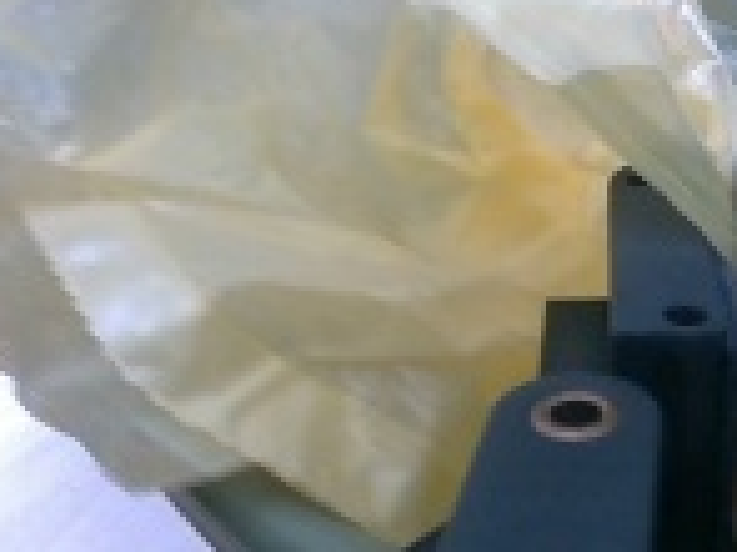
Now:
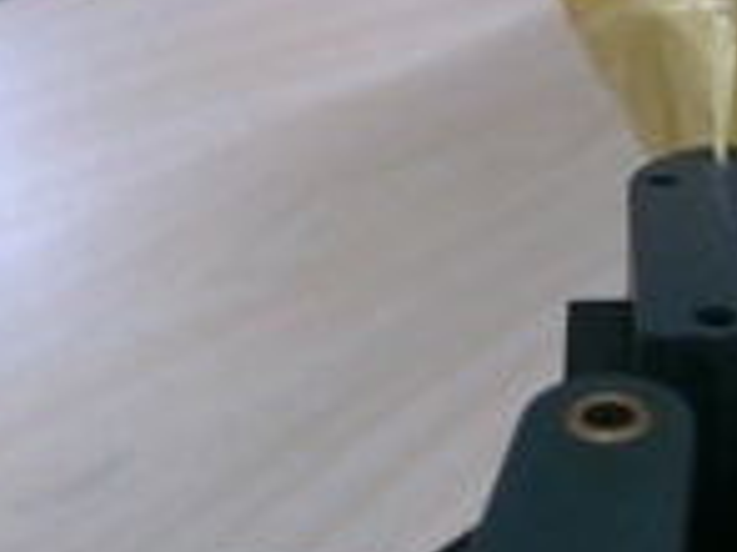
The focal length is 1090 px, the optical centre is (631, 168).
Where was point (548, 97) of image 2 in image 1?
hidden
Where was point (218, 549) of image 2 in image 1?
out of view
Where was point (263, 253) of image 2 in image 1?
out of view
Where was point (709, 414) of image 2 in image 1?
on the gripper
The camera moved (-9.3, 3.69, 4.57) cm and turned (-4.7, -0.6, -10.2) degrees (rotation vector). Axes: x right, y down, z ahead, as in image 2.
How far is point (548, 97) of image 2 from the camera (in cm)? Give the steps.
Same point in image 1: hidden, so can't triangulate
Depth by eye: about 37.2 cm
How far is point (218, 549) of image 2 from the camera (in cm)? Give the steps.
Same point in image 1: out of view, so can't triangulate
Depth by eye: about 24.1 cm
